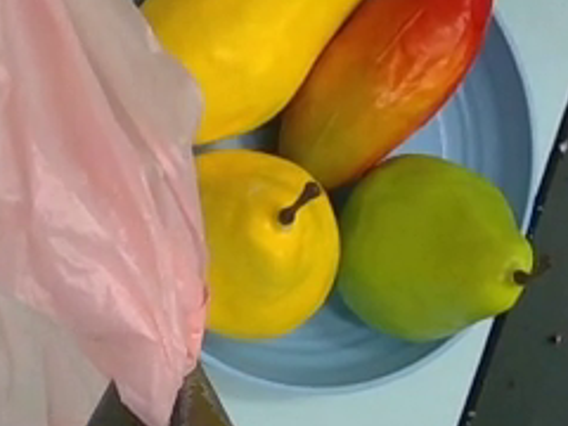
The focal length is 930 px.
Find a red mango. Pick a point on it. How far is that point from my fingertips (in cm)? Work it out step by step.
Where the fingertips would meet: pixel (159, 380), depth ≈ 14.9 cm
Red mango: pixel (396, 62), depth ≈ 34.4 cm
Forward = object depth − fingertip depth = 34.4 − 14.9 = 19.5 cm
Right of the fingertips ≈ 8.6 cm
Down from the fingertips ≈ -9.5 cm
Total distance = √(forward² + right² + down²) = √(19.5² + 8.6² + (-9.5)²) = 23.3 cm
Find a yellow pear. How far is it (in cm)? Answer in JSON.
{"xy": [263, 244], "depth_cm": 30.2}
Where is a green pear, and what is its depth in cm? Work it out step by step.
Location: (429, 247)
Opposite edges: (428, 341), (445, 159)
Apparent span = √((445 − 428)² + (341 − 159)²) = 183 px
Real span ≈ 7.0 cm
Depth = focal length × real span / apparent span = 930 × 7.0 / 183 = 35.6 cm
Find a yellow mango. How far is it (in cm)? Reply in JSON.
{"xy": [259, 15], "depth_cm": 33.0}
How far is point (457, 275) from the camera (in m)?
0.325
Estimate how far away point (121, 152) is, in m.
0.131
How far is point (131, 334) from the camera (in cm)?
12.2
